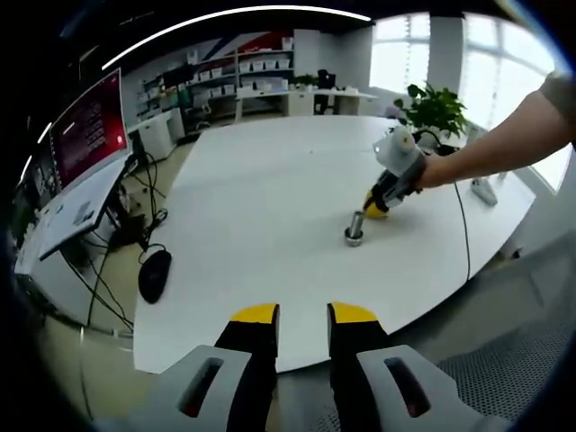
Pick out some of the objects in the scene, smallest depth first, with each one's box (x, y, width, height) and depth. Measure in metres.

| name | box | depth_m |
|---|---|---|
| black computer mouse | [139, 250, 33, 54] | 0.260 |
| silver metal bolt | [344, 212, 20, 35] | 0.335 |
| green potted plant | [393, 84, 74, 61] | 0.643 |
| white cabinet | [287, 92, 27, 24] | 2.614 |
| green potted plant | [290, 74, 29, 13] | 2.670 |
| white storage bin | [239, 62, 11, 11] | 3.601 |
| white storage bin | [252, 60, 12, 11] | 3.641 |
| white storage bin | [278, 58, 12, 11] | 3.755 |

